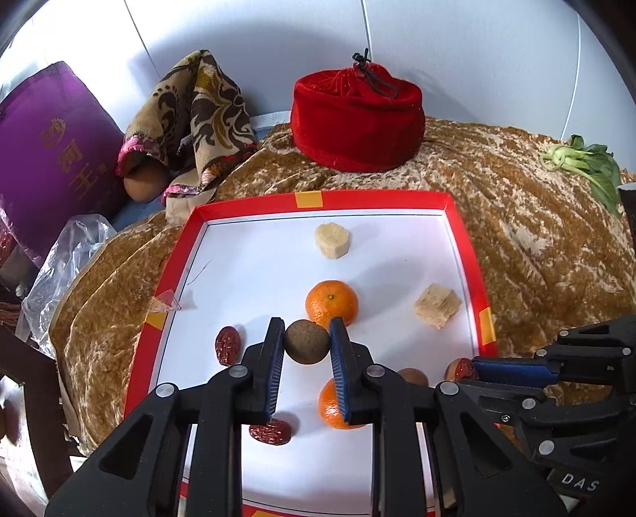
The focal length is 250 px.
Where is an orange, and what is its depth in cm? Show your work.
Location: (332, 304)
Opposite edges: (305, 310), (357, 298)
Apparent size = √((357 - 305)² + (310 - 298)²) = 53 px
Actual size ≈ 3.5 cm
Depth = focal length × actual size / apparent size = 250 × 3.5 / 53 = 16.5 cm
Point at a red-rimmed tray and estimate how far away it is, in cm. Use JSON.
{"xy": [411, 248], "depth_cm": 19.8}
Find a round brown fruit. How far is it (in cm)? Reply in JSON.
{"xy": [308, 342], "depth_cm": 10.7}
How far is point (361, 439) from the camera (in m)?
0.125
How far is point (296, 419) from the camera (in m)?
0.139
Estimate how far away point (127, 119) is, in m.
0.399
